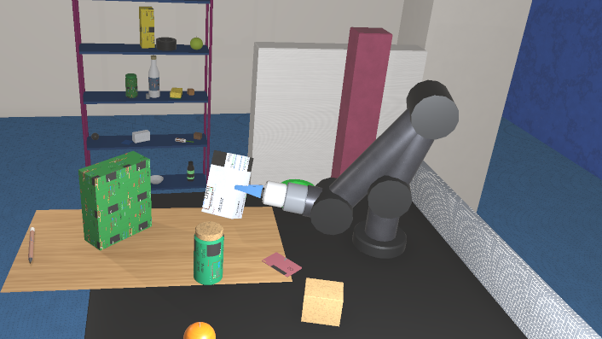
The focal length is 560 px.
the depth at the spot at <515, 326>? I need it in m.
Looks like 1.24 m.

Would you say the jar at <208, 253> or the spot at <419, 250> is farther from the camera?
The spot at <419, 250> is the more distant one.

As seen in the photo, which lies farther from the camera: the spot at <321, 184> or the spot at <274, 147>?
I'd go with the spot at <274, 147>.

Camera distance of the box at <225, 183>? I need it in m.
The box at <225, 183> sits about 1.40 m away.

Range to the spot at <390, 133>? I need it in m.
Around 1.32 m.

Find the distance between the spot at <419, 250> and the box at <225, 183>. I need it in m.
Somewhere around 0.53 m.

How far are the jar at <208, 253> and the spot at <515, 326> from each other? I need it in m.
About 0.68 m.

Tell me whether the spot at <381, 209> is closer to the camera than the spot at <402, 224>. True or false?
True

